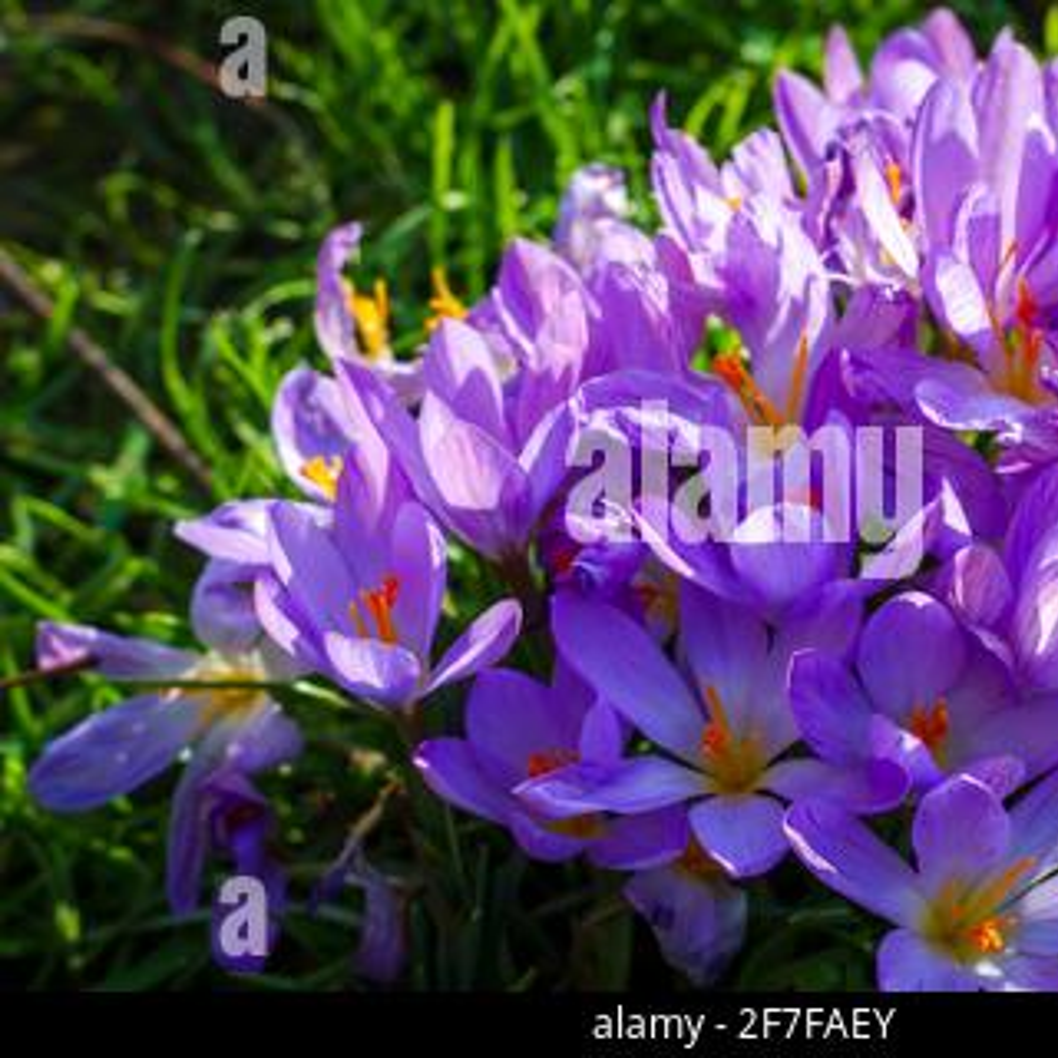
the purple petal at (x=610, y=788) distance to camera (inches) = 18.2
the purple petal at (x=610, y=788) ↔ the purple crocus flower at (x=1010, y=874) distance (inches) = 2.4
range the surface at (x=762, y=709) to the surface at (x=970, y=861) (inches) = 1.6
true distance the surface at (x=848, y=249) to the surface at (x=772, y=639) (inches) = 2.6
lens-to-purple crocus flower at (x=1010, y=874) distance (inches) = 18.4
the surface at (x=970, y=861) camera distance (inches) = 18.3
